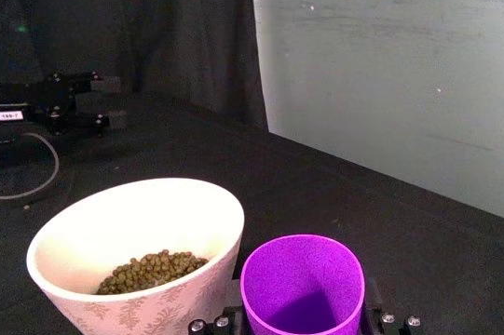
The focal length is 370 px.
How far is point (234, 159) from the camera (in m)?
0.515
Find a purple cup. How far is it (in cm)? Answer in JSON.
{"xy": [302, 279], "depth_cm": 17.1}
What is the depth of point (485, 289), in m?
0.281
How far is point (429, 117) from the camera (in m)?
0.699
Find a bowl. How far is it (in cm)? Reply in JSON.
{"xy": [137, 219], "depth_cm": 29.3}
